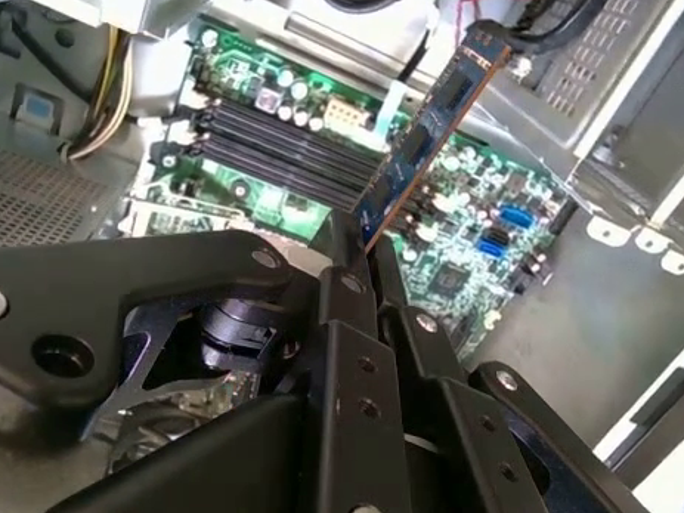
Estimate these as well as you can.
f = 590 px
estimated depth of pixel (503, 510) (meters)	0.073
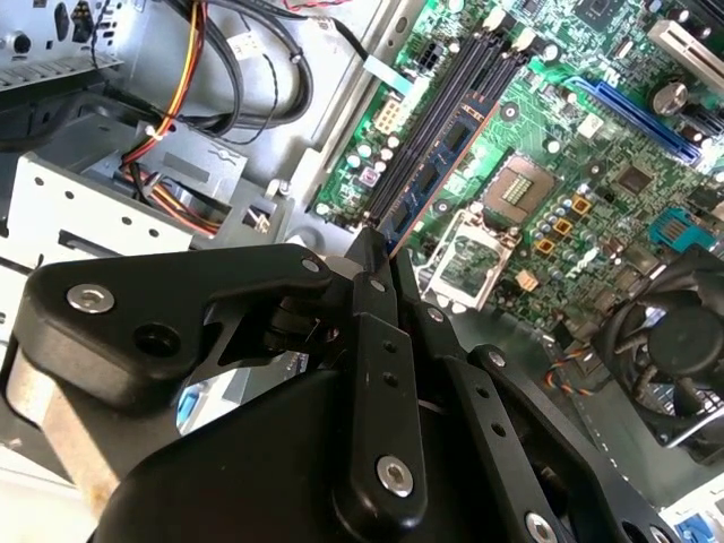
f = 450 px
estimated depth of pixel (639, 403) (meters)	0.263
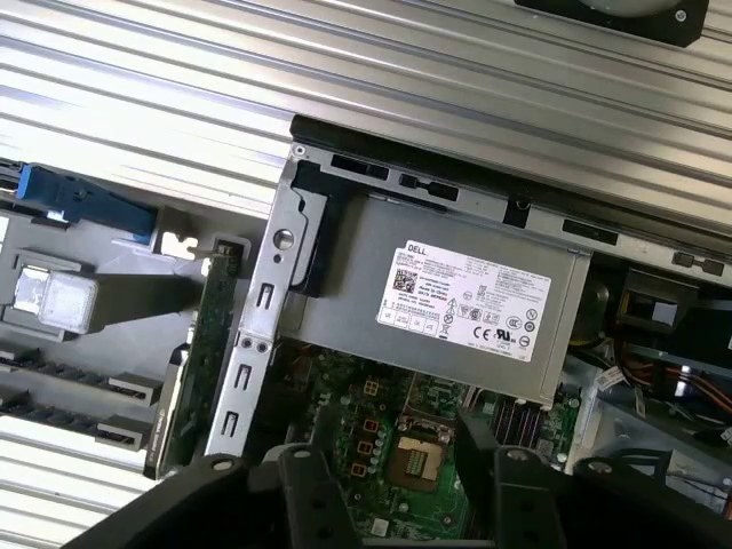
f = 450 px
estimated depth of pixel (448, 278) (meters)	0.220
